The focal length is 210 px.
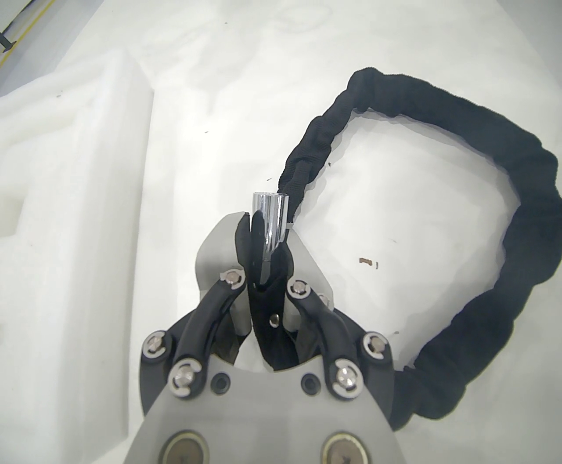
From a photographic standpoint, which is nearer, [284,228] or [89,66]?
[284,228]

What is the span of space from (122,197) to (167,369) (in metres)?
0.138

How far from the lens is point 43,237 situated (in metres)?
0.129

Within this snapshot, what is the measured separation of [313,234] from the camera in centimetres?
14.4

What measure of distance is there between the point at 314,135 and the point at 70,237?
0.173 metres

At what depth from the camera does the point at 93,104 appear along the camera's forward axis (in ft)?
0.517

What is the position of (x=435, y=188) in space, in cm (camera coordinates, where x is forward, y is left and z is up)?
(14.3, -11.7, 3.4)

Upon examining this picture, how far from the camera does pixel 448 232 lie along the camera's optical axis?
5.19 inches

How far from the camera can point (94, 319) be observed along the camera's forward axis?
0.117 meters

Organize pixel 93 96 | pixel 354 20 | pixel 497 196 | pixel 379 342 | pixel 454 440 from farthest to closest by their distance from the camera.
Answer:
1. pixel 354 20
2. pixel 93 96
3. pixel 497 196
4. pixel 454 440
5. pixel 379 342

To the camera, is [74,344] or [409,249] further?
[409,249]

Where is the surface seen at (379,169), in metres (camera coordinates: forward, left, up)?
(0.153, -0.082, 0.049)

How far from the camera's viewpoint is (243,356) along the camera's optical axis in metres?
0.120

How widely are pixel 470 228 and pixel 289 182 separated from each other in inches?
4.85

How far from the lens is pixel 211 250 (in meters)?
0.096

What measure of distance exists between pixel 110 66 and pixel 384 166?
0.248 metres

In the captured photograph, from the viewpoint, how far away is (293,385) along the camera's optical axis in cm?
5.8

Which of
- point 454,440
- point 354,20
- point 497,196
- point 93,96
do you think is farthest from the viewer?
point 354,20

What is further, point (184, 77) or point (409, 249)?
point (184, 77)

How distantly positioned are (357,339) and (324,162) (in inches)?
4.79

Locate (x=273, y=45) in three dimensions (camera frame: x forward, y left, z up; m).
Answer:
(0.217, -0.005, 0.206)

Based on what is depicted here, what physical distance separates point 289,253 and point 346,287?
4.8 cm

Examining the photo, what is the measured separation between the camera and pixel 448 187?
14.2 centimetres
